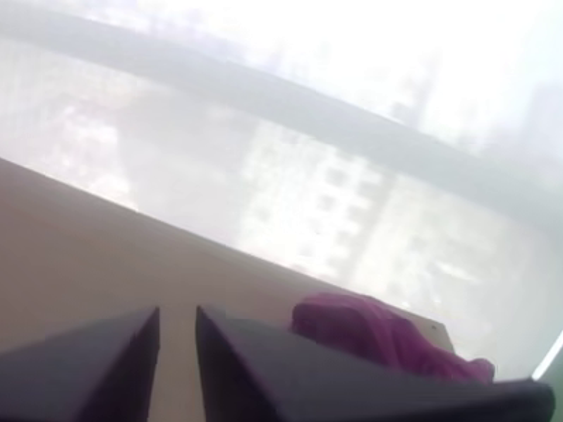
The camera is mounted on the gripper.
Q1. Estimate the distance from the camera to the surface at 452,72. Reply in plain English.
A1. Somewhere near 24 in.

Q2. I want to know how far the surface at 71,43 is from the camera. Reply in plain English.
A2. Depth: 25 in.

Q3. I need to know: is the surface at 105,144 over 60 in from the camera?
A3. No

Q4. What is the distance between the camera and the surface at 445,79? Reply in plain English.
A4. Maybe 25 in.

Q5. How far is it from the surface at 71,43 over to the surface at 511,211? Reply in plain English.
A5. Looks like 27 in.

